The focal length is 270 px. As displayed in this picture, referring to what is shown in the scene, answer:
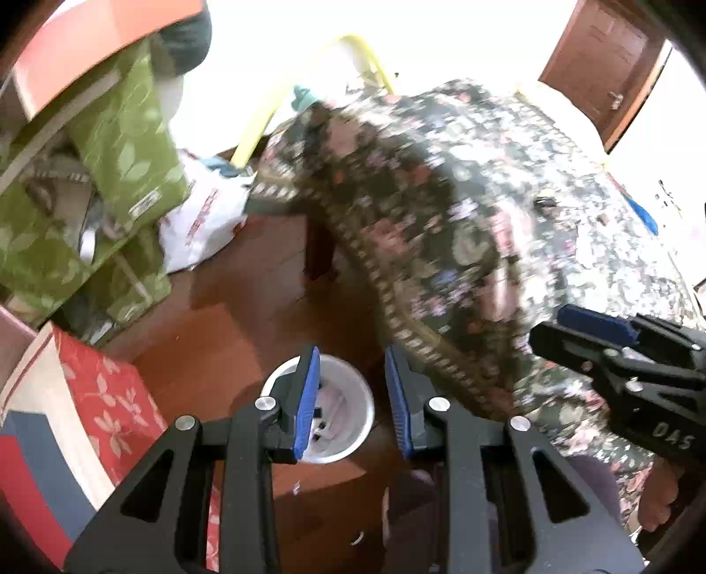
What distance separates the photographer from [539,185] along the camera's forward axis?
300mm

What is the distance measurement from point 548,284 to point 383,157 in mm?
244

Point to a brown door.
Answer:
(609,66)

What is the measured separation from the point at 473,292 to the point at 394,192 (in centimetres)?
14.4

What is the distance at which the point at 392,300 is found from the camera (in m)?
0.326

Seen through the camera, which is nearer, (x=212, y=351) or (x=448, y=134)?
(x=448, y=134)

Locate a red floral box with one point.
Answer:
[102,398]

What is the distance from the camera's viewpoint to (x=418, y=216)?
0.286 metres

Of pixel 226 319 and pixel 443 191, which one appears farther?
pixel 226 319

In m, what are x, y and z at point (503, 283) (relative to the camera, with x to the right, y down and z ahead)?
(0.155, -0.001, 0.251)

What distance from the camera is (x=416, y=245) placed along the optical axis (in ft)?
0.953

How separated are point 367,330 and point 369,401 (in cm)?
28.5

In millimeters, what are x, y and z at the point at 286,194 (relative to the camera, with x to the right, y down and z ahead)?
(-100, -134, 380)

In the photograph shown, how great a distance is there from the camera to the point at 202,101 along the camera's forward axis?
59.9 centimetres

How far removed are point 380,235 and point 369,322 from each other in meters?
0.407

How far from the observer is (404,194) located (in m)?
0.290

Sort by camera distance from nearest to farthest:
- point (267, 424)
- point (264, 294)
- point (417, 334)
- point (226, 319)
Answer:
1. point (267, 424)
2. point (417, 334)
3. point (226, 319)
4. point (264, 294)

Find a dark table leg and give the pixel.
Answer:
(320, 252)

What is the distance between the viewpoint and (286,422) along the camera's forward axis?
7.2cm

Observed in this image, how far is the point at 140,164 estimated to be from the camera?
0.270m
